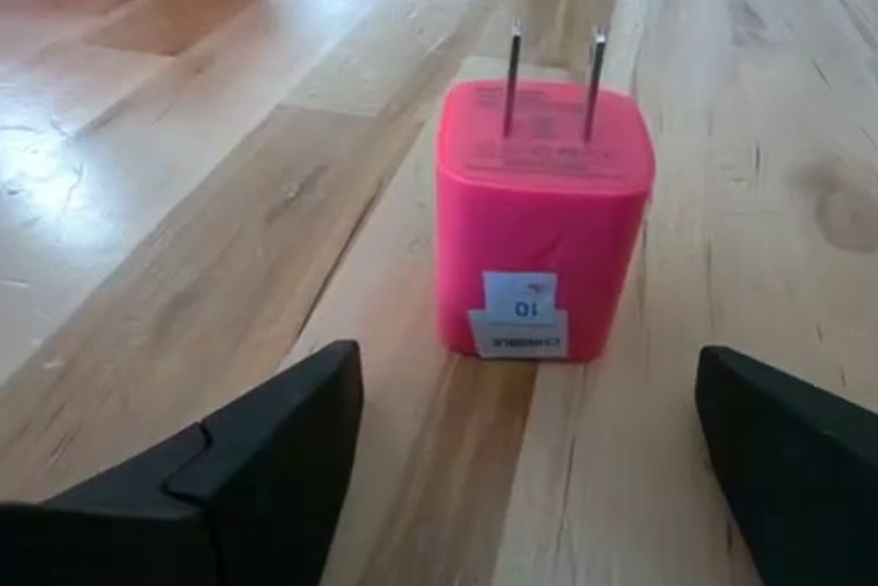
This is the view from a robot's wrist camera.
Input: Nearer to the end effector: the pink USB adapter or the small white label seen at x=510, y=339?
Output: small white label
